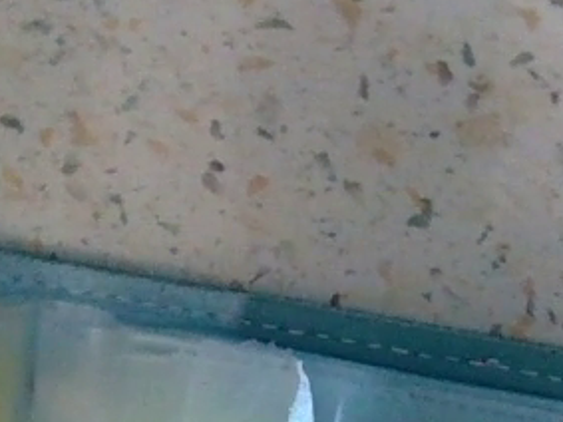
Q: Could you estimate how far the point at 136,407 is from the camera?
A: About 9.4 centimetres
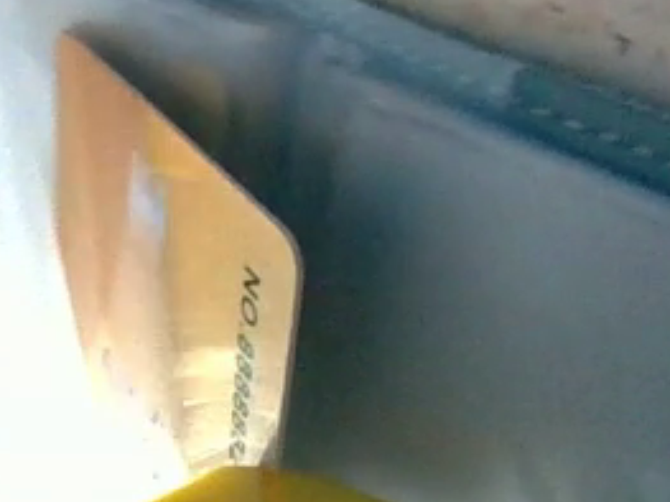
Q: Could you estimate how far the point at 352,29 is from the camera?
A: About 10.3 centimetres
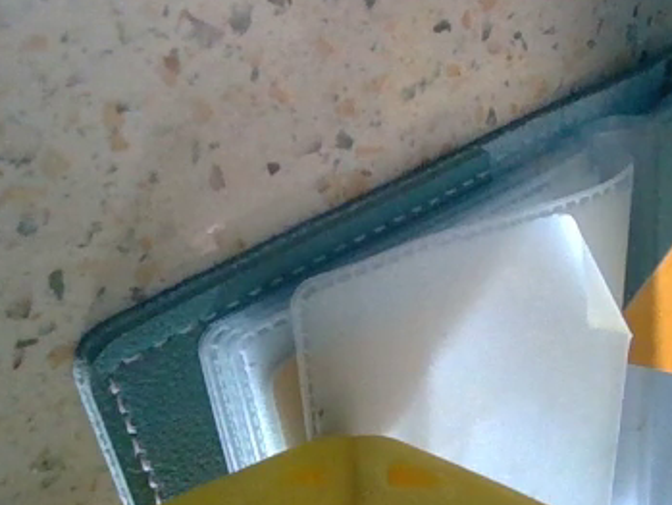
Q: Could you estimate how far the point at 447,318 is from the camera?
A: About 9.3 centimetres
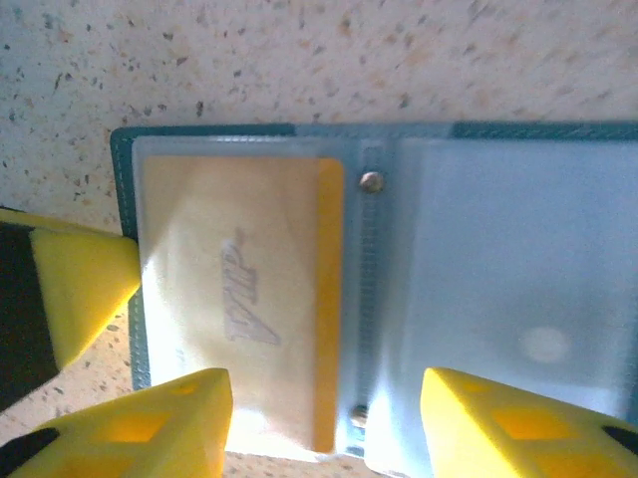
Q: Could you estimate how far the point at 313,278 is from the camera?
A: About 11.0 centimetres
